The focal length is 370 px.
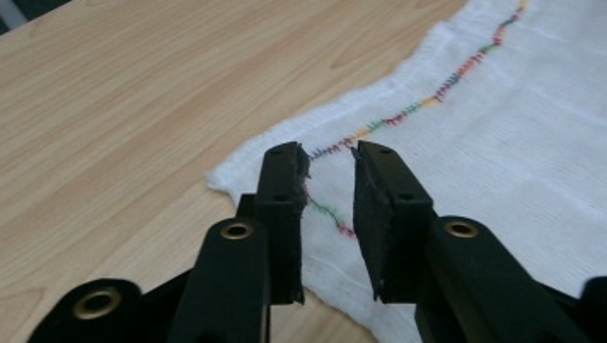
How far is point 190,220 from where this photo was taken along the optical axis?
161 mm

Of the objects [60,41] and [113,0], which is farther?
[113,0]

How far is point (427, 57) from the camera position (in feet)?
0.69

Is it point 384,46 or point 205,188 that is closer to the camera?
point 205,188

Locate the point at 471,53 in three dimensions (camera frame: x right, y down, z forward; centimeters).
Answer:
(9.5, -6.6, 21.1)

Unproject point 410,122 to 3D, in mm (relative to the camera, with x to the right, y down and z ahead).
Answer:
(53, -25, 185)

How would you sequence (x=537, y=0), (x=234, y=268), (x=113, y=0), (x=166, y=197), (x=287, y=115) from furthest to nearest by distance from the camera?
1. (x=113, y=0)
2. (x=537, y=0)
3. (x=287, y=115)
4. (x=166, y=197)
5. (x=234, y=268)

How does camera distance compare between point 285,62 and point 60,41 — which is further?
point 60,41

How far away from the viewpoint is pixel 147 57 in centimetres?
22.4

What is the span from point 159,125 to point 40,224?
71 mm

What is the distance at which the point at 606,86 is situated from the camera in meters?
0.19

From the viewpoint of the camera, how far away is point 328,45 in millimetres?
221

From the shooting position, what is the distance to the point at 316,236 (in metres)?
0.15

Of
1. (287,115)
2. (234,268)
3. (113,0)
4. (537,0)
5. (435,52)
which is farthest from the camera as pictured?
(113,0)

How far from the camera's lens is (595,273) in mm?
138

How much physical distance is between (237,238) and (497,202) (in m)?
0.13

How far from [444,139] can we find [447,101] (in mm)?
25

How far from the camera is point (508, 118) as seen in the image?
0.601ft

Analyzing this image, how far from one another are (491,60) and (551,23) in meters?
0.05

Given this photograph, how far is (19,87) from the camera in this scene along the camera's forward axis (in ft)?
0.71

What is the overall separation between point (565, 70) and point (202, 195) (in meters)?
0.20

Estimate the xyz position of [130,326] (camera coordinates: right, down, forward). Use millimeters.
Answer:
(-26, 24, 55)

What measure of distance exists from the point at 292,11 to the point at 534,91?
15.0cm
